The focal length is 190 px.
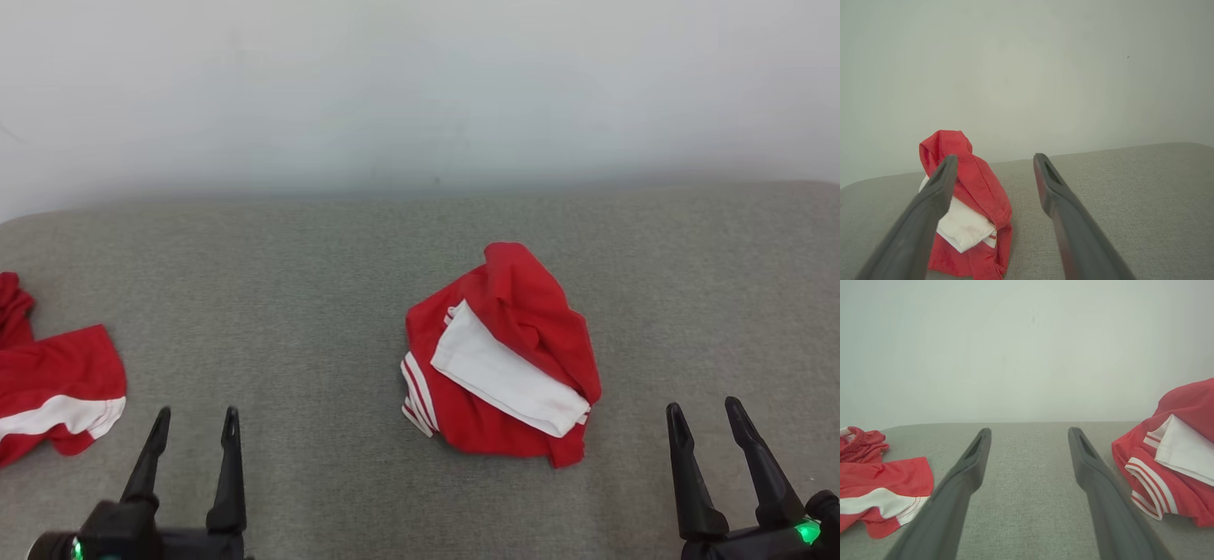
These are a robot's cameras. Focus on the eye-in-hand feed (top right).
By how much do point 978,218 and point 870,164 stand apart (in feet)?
2.607

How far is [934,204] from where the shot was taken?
0.245ft

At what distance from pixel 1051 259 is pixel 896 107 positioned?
709 mm

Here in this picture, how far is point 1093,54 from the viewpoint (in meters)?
0.568

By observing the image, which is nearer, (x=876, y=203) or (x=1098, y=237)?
(x=1098, y=237)

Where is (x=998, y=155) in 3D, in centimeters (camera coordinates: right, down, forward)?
(-10.3, 5.5, 67.5)

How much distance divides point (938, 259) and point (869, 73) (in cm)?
71.5

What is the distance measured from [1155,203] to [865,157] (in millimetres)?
966

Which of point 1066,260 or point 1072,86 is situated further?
point 1072,86

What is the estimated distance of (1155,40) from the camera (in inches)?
21.64

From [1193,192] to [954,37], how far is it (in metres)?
0.669

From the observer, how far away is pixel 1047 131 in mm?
639

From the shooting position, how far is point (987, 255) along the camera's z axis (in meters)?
0.202

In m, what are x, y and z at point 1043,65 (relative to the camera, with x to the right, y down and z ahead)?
(0.047, -0.217, 0.583)

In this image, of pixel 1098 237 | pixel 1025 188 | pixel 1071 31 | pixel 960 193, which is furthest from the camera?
pixel 1071 31

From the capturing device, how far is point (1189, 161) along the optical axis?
1.280 ft

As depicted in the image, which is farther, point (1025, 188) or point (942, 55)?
point (942, 55)

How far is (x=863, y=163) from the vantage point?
72.8 cm

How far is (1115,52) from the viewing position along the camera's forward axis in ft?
1.851

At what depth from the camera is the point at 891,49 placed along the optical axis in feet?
1.944

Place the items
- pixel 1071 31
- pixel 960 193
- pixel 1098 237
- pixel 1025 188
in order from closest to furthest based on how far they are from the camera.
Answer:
pixel 1098 237, pixel 960 193, pixel 1025 188, pixel 1071 31

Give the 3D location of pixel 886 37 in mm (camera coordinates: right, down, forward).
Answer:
(-458, -338, 584)
